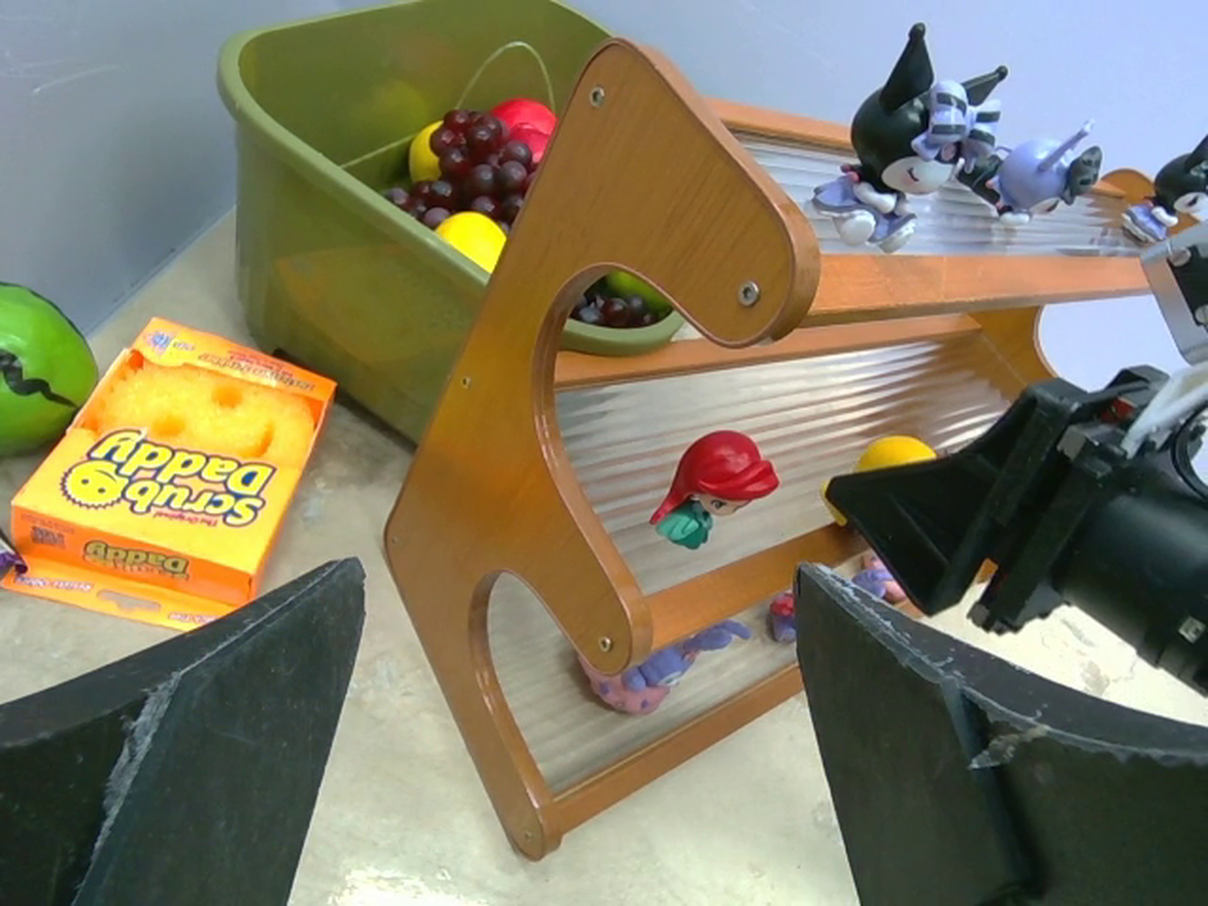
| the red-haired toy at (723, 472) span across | 3 cm |
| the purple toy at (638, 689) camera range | 40 cm |
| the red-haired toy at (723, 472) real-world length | 5 cm |
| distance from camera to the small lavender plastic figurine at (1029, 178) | 33 cm |
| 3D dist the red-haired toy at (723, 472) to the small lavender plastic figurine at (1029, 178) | 20 cm |
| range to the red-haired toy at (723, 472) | 28 cm |
